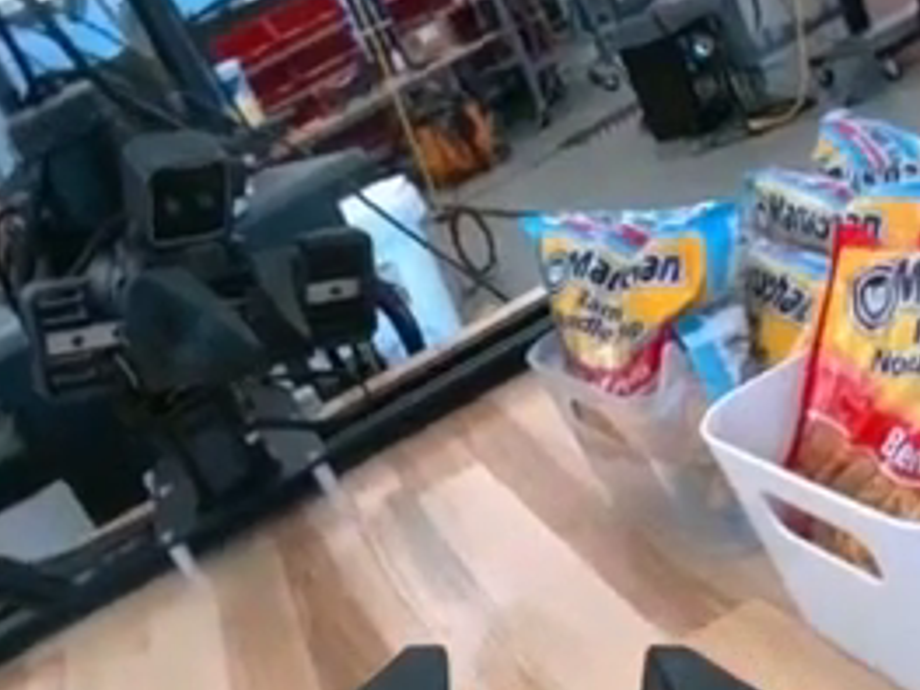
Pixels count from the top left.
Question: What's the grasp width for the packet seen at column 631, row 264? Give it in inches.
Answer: about 2.8 in

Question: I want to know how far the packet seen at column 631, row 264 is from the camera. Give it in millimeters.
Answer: about 452 mm

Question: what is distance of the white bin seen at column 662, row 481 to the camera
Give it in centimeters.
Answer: about 47.7 cm

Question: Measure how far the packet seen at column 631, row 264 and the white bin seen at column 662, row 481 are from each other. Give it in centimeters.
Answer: about 9.1 cm

